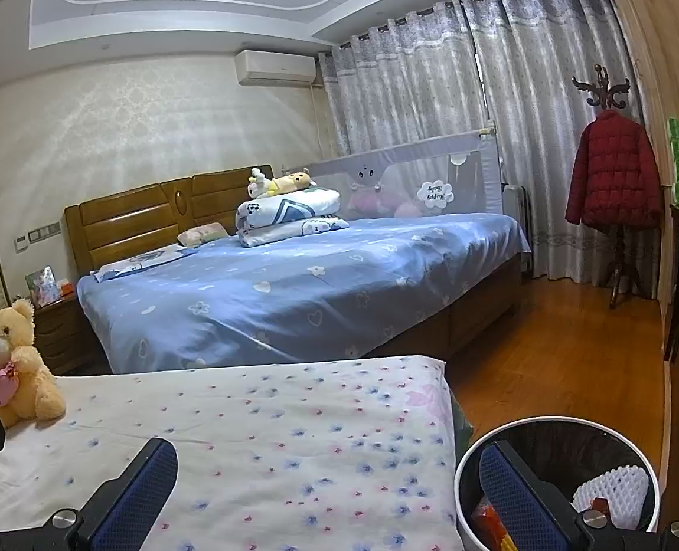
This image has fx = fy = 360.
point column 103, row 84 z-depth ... 2048 millimeters
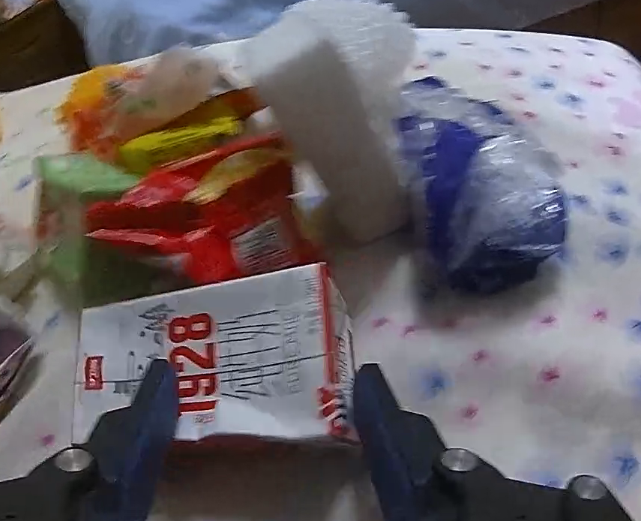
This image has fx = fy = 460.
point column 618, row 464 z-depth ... 103 millimeters
